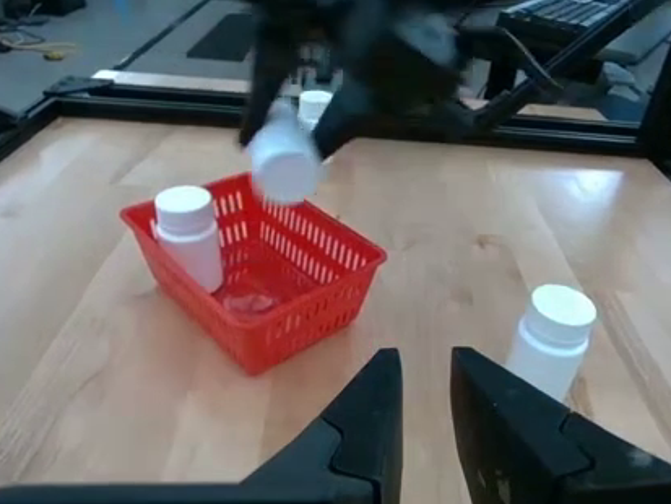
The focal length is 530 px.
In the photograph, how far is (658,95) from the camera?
60.4 cm

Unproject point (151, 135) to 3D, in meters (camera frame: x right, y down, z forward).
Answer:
(-0.207, -0.131, 0.618)

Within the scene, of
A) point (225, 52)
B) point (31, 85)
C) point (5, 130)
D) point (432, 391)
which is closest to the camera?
point (432, 391)

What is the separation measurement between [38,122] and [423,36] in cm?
51.9

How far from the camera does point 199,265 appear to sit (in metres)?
0.365

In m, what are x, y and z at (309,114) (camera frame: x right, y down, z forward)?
(-0.026, -0.140, 0.549)

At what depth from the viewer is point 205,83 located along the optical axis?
2.518 ft

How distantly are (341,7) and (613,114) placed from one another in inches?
23.52

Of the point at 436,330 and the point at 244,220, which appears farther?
the point at 244,220

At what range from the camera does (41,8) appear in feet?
13.403

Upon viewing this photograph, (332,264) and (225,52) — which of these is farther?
(225,52)

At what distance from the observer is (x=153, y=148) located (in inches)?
23.22

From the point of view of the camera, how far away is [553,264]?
0.440 m

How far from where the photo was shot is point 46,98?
0.647 meters

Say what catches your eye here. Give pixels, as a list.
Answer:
- square red mesh basket (320,291)

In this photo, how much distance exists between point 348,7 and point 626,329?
0.964 ft

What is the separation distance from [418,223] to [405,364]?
0.179m

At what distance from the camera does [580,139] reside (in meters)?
0.634
